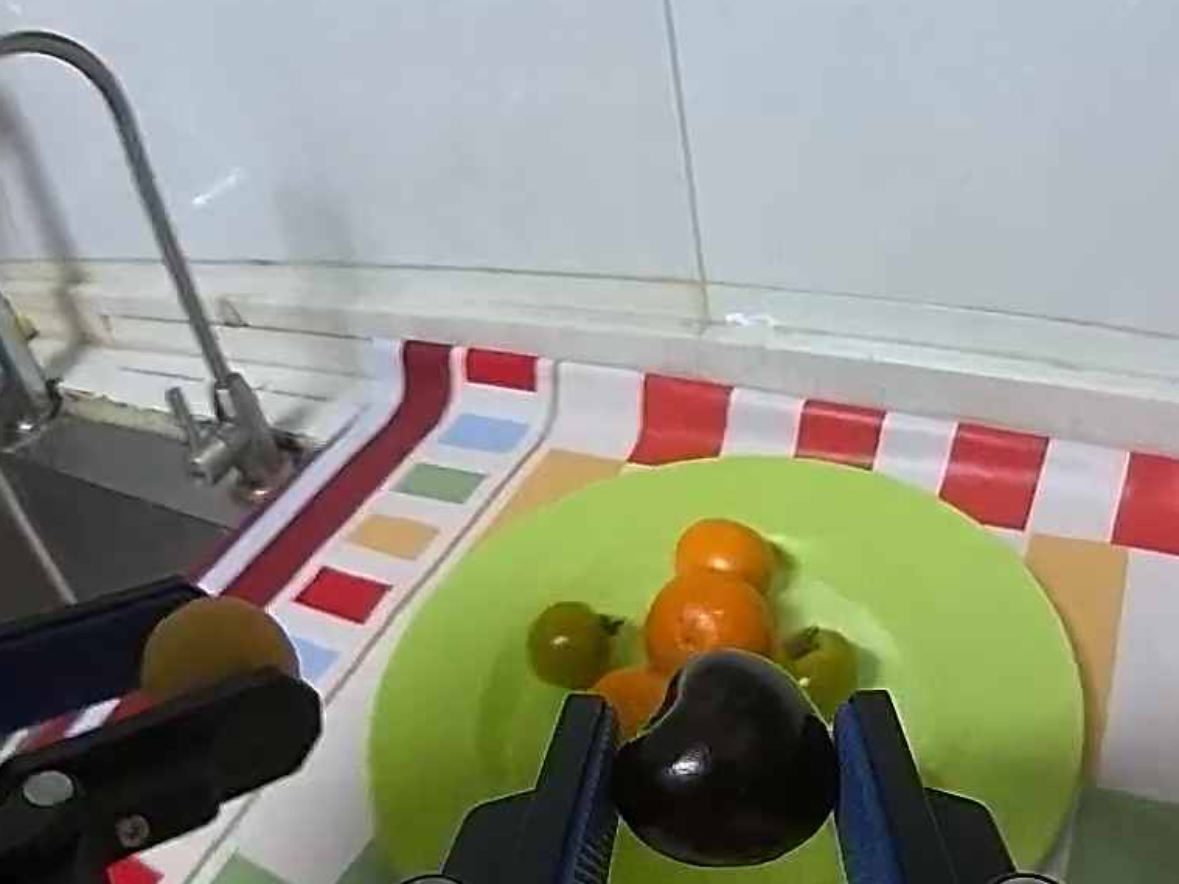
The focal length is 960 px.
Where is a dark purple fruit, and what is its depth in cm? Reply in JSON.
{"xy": [729, 780], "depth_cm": 11.1}
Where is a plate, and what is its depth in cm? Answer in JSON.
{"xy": [962, 625], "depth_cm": 29.9}
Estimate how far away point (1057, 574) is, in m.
0.330
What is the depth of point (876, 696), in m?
0.118
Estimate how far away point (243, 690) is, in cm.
12.6
